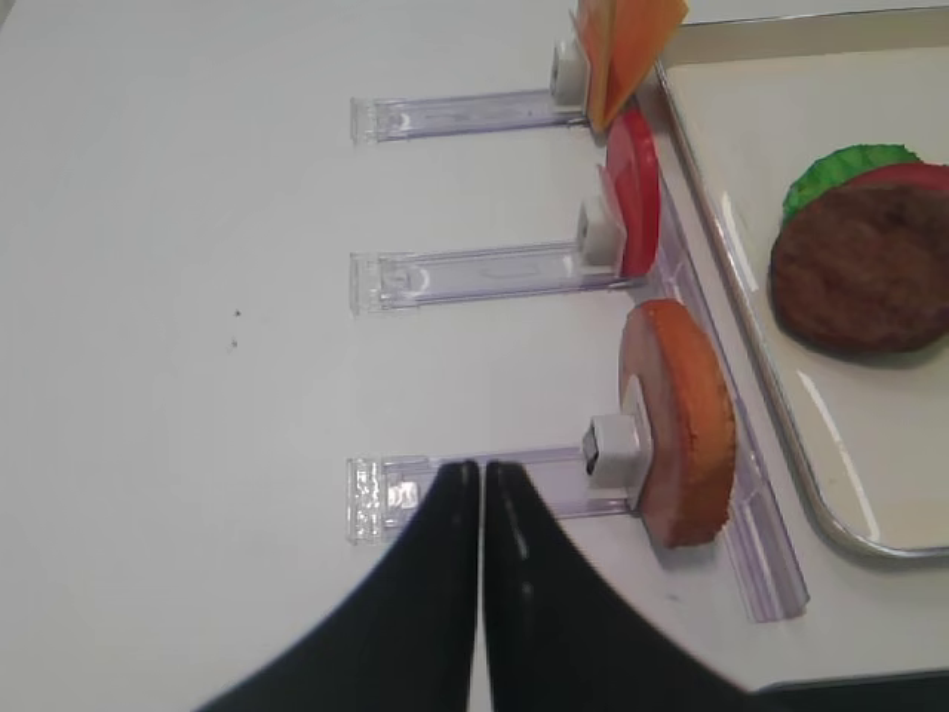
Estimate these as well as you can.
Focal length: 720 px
Am I, at my fingertips, closer than 67 cm to the outer patty at (862, 258)? (Y/N)
Answer: Y
